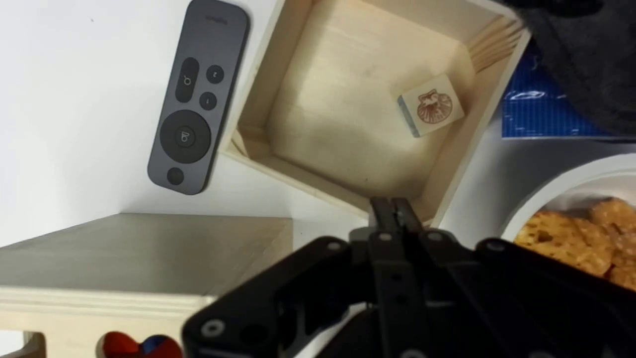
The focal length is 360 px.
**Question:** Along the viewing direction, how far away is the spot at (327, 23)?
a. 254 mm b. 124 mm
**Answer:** a. 254 mm

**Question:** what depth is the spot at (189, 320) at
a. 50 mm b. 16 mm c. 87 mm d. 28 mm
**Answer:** c. 87 mm

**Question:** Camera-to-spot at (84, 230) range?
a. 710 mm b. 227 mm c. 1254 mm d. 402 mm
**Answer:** b. 227 mm

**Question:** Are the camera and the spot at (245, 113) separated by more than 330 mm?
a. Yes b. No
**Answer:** b. No

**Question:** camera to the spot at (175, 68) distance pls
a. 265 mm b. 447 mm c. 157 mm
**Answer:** a. 265 mm

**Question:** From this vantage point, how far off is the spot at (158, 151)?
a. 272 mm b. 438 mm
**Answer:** a. 272 mm

